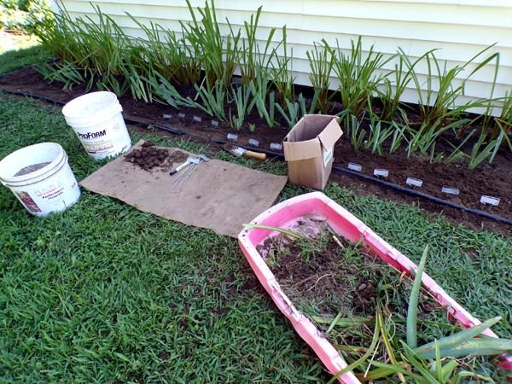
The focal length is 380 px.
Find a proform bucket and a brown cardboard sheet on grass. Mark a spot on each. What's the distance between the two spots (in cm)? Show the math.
Proform bucket: at (98, 124), depth ≈ 180.3 cm
Brown cardboard sheet on grass: at (198, 195), depth ≈ 173.0 cm
Difference in the image plane ≈ 58.6 cm
Depth difference = 180.3 − 173.0 = 7.3 cm
Total distance = √(difference in the image plane² + depth difference²) = √(58.6² + 7.3²) = 59.1 cm
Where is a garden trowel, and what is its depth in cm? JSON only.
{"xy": [243, 152], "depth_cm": 193.6}
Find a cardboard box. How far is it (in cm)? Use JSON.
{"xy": [311, 150], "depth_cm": 148.9}
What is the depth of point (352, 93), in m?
1.861
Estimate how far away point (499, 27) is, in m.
1.652
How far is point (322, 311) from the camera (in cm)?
122.0
